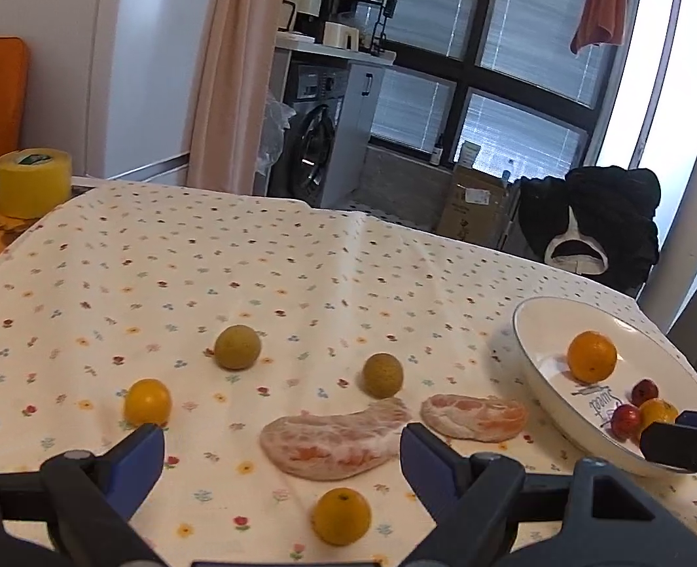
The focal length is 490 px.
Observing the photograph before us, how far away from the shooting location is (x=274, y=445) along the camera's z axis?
0.731ft

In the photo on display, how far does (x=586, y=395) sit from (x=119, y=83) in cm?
91.9

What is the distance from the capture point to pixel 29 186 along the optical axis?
0.371 meters

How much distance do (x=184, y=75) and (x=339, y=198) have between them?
66.58 inches

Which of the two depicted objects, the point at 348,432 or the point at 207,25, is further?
the point at 207,25

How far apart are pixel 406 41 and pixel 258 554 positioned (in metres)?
2.943

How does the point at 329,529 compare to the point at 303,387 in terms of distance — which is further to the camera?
the point at 303,387

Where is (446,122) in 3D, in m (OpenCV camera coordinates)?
(0.596, -0.953, 2.745)

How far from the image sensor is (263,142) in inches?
58.83

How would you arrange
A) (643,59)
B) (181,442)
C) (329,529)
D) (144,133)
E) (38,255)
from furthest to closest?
(643,59) > (144,133) > (38,255) > (181,442) > (329,529)

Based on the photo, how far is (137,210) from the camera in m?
0.432

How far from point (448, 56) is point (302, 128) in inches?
53.16

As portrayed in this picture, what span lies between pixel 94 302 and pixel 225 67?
39.55 inches

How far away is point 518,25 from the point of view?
2389 mm

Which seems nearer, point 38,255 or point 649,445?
point 649,445

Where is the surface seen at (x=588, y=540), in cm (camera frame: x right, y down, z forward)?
(3.8, 3.7, 6.0)

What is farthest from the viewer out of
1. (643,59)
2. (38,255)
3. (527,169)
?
(527,169)

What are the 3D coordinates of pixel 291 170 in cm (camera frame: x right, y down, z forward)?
(-20.8, -42.6, 179.6)

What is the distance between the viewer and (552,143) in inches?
102.90

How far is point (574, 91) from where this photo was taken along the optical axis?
95.44 inches

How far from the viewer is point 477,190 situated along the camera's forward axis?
2.492 metres

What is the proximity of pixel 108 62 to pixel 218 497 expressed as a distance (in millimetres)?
865

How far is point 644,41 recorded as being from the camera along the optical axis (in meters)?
1.842
